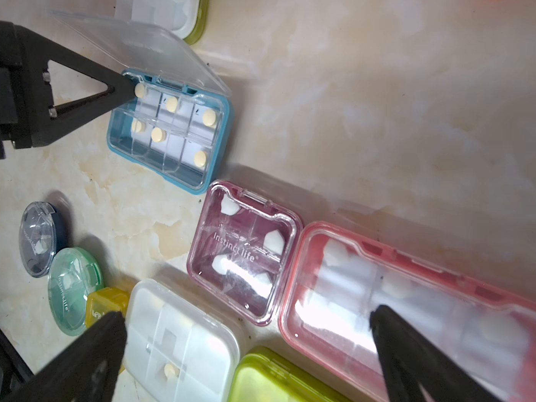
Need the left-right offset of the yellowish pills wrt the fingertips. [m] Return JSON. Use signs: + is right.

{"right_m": -0.061}

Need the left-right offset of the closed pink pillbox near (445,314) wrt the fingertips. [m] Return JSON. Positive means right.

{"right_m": 0.098}

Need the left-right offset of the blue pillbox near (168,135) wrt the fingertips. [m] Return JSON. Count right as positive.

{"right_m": -0.066}

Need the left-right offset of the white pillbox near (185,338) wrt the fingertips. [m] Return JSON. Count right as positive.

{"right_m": -0.046}

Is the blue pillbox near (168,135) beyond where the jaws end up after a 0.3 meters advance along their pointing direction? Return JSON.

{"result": false}

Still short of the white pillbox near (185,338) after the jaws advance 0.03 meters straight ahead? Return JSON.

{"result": true}

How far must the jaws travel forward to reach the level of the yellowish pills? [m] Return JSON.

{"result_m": 0.139}

